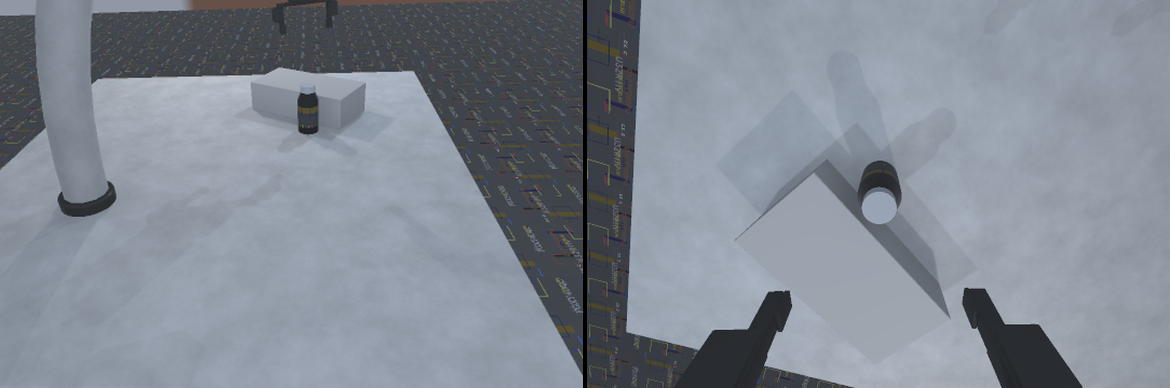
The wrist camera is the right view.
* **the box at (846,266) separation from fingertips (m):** 0.16
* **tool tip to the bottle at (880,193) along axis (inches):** 4
